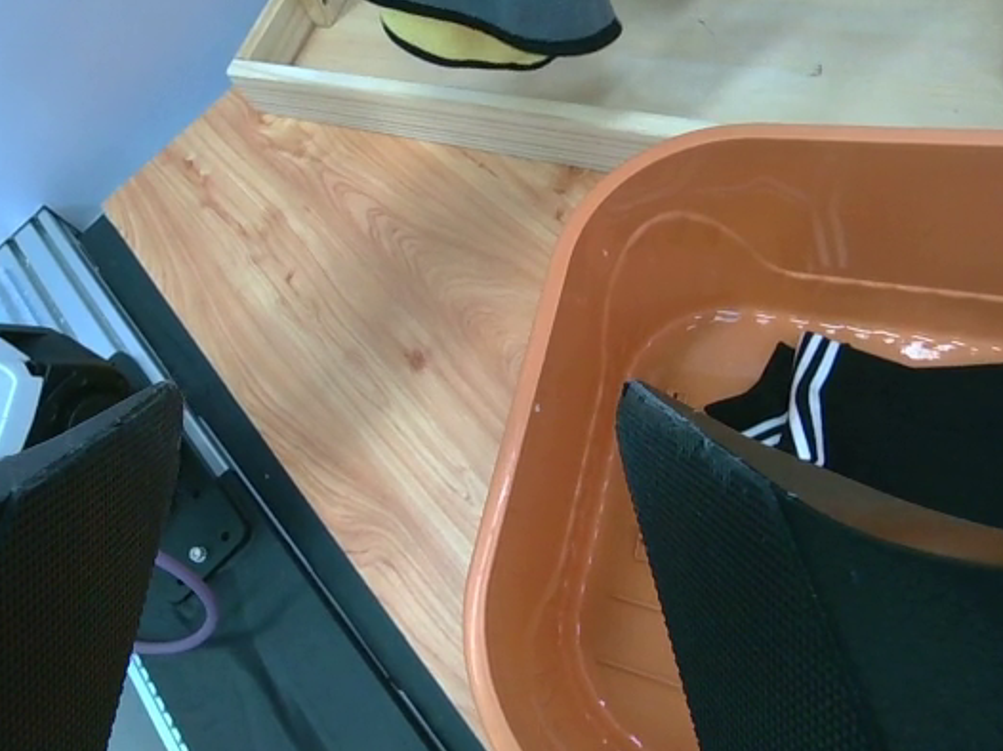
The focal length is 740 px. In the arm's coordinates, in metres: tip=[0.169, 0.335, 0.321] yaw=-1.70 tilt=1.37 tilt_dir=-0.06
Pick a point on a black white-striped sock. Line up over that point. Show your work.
Black white-striped sock: pixel (891, 418)
Going straight down, the gripper lands at: (585, 589)
Gap right in the image ≈ 0.158 m
Gap up in the image ≈ 0.070 m
Image right, in the arm's axes = (cos(yaw), sin(yaw)) = (cos(-1.70), sin(-1.70)) = (-0.129, -0.992)
Image up, in the arm's axes = (-sin(yaw), cos(yaw)) = (0.992, -0.129)
Move = gap right × image right + gap up × image up = 0.158 × (-0.129, -0.992) + 0.070 × (0.992, -0.129) = (0.049, -0.166) m
Goal = tip + move = (0.169, 0.335) + (0.049, -0.166) = (0.218, 0.169) m
Distance to move = √(0.049² + (-0.166)²) = 0.173 m
Lined up to begin with (within 0.02 m)? 0.173 ≥ 0.02, so no
